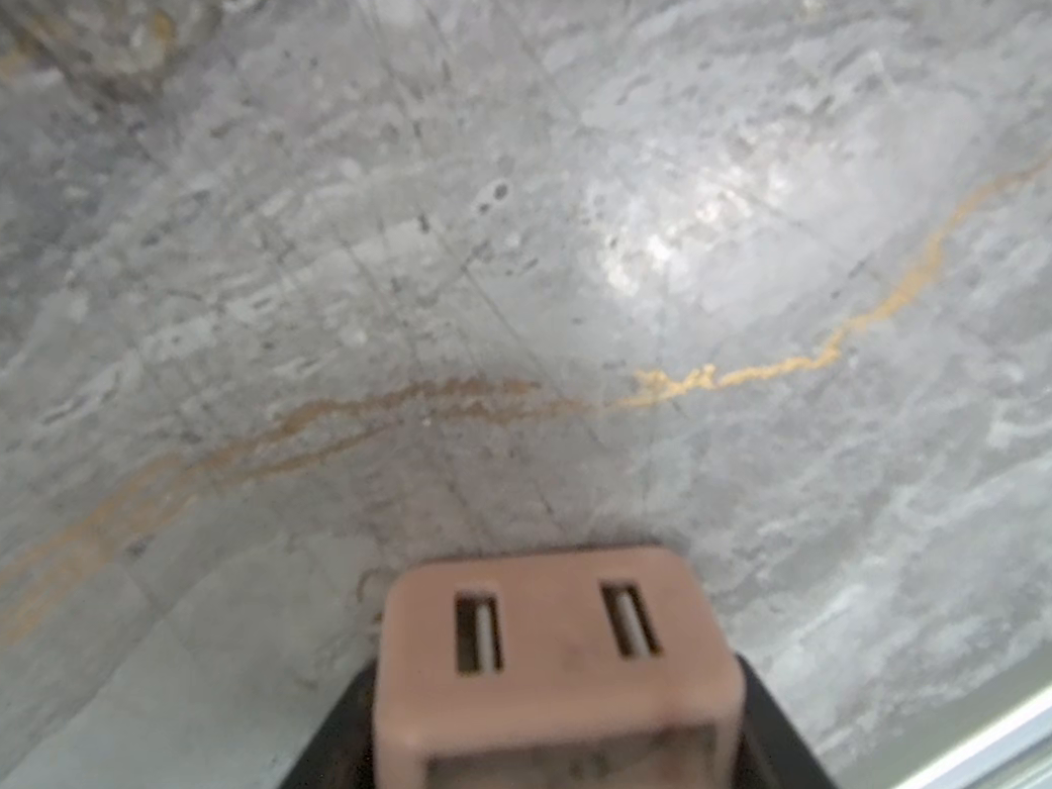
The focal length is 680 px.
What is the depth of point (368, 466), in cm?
8.2
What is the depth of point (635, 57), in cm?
7.2
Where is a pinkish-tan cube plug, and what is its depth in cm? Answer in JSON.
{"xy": [550, 742], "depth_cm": 6.8}
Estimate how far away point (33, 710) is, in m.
0.09
